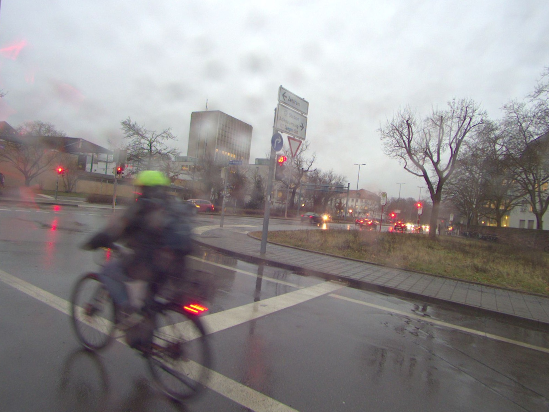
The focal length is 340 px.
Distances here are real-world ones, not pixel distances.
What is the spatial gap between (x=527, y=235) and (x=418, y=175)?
79.7 feet

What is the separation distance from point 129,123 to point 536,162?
5237cm

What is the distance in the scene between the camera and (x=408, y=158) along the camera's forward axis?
2510 centimetres

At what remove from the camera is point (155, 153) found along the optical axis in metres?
56.2

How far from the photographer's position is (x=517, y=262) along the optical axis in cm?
1377

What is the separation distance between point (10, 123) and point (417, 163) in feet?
78.5

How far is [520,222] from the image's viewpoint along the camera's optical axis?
208 ft

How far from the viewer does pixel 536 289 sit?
912 cm

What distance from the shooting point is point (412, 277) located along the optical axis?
9.62 metres

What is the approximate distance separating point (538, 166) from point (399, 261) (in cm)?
3379

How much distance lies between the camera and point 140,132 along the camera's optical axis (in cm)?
5262

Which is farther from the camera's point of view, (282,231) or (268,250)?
(282,231)

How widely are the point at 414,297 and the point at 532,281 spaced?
17.3 ft

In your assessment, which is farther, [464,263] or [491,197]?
[491,197]

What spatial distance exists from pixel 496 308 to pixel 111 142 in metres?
54.4

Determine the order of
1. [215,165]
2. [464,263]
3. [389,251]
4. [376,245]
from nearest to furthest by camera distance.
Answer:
[464,263]
[389,251]
[376,245]
[215,165]

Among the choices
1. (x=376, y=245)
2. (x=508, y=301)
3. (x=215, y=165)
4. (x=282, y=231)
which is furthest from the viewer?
(x=215, y=165)

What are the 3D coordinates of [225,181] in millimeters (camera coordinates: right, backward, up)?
(-2578, -18075, 1272)

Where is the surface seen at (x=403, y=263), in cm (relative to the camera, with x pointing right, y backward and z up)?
(423, -1103, -182)

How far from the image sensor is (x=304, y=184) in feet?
241

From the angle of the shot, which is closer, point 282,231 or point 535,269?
point 535,269

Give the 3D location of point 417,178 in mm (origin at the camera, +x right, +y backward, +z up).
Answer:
(10193, -24028, 1857)

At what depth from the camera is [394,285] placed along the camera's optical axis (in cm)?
831
